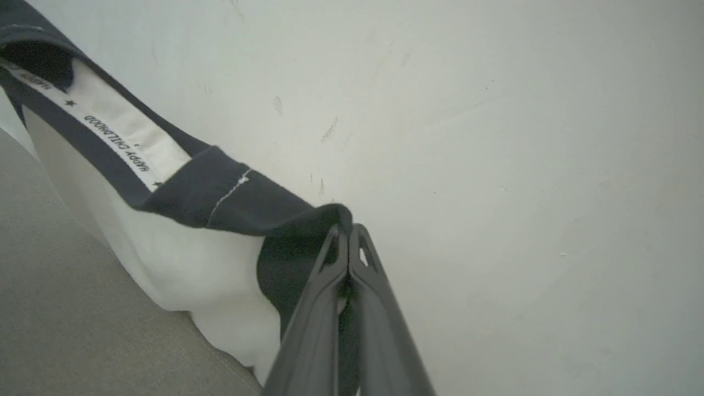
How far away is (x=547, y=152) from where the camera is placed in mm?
174

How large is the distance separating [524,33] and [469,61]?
3.3 centimetres

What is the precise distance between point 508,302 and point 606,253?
0.075 m

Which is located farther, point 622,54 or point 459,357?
point 459,357

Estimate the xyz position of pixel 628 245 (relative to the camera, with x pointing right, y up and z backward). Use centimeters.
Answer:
(18.2, -3.1, -16.9)

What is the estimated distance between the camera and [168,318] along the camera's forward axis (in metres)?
0.362

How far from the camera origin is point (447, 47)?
0.180 m

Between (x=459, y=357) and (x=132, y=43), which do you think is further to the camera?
(x=132, y=43)

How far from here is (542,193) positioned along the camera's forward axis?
18.1 cm

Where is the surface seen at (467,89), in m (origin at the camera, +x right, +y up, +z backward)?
(0.080, 0.072, -0.182)

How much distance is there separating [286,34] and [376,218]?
0.171m

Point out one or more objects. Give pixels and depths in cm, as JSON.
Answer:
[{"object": "grey fabric-covered table", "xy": [66, 308], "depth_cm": 28.0}]

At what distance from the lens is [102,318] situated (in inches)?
11.75

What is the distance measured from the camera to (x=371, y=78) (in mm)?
206

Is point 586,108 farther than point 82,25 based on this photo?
No

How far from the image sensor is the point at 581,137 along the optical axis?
0.164 m

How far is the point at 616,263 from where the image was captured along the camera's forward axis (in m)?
0.174

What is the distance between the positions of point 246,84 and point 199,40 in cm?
6.9
